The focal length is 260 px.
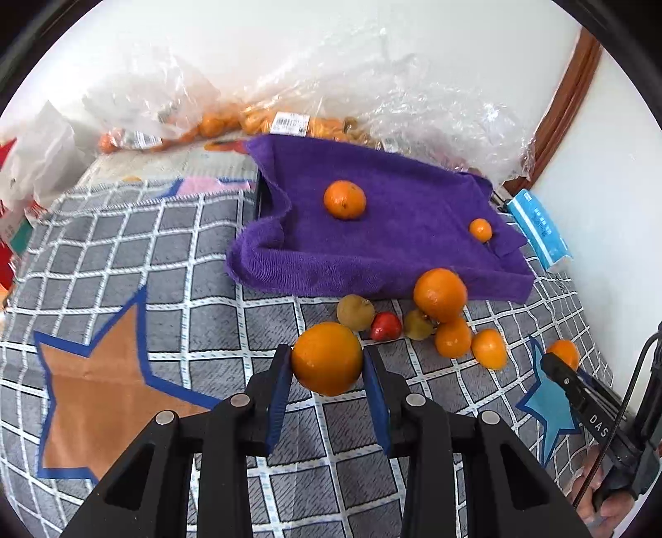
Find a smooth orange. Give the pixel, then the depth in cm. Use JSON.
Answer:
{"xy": [327, 359], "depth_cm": 10.5}

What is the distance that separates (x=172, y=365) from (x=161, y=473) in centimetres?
11.2

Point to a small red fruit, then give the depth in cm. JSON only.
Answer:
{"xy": [385, 326], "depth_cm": 17.7}

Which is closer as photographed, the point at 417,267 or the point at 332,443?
the point at 332,443

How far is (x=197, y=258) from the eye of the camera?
185 mm

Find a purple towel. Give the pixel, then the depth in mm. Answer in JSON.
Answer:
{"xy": [397, 235], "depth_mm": 258}

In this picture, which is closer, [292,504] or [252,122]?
[292,504]

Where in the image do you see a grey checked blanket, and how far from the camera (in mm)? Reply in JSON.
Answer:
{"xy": [174, 265], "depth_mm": 179}

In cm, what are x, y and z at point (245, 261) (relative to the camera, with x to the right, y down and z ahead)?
(-5.6, -1.8, 17.0)

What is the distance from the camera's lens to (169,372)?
0.443 feet

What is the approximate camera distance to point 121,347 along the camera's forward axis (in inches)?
5.13

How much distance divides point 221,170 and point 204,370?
229 millimetres

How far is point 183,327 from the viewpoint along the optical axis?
153mm

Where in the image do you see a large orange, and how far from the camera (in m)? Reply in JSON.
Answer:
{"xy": [440, 294], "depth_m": 0.169}

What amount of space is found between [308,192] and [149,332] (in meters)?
0.21

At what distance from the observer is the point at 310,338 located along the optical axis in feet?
0.36

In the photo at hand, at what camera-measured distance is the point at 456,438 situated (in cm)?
6.2

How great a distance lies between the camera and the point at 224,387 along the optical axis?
14.2cm

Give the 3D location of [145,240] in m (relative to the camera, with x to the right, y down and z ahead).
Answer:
(-0.163, -0.042, 0.184)

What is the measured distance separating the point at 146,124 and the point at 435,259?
0.39m

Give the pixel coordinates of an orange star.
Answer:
(95,393)

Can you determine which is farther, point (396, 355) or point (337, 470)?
point (396, 355)

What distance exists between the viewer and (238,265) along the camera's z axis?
0.569ft
